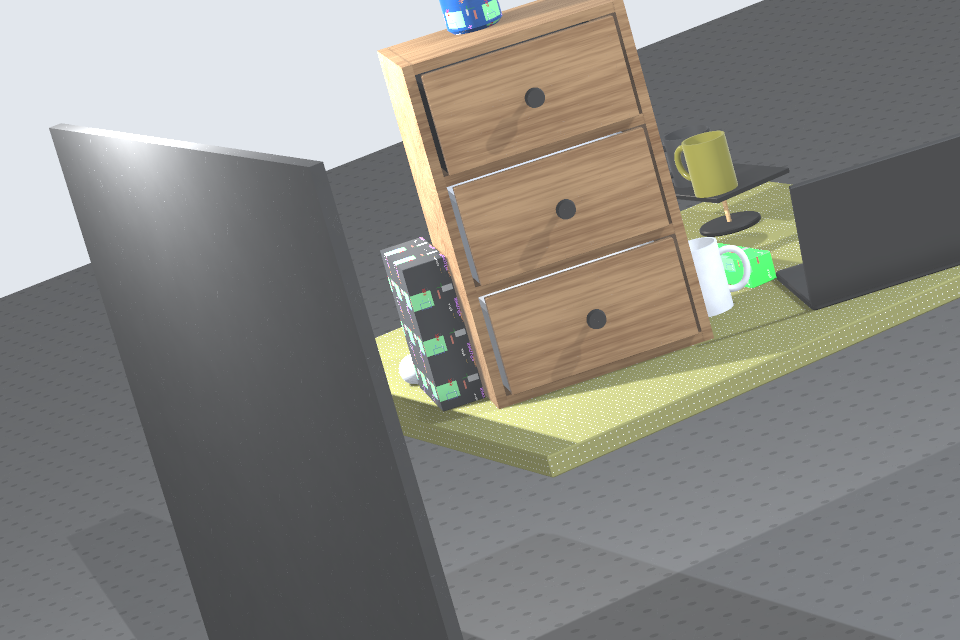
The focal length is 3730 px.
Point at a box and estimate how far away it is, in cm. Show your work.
Location: (433, 323)
Endpoints: (409, 241), (457, 406)
Apparent span = √((457 − 409)² + (406 − 241)²) = 172 px
Real span ≈ 24.5 cm
Depth = focal length × real span ÷ apparent span = 3730 × 24.5 ÷ 172 = 531.3 cm
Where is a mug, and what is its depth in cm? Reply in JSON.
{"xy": [707, 164], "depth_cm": 554.6}
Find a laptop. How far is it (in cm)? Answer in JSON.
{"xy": [876, 224], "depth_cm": 505.3}
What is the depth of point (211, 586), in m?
5.449
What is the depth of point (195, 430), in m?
5.270
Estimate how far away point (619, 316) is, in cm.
506.3
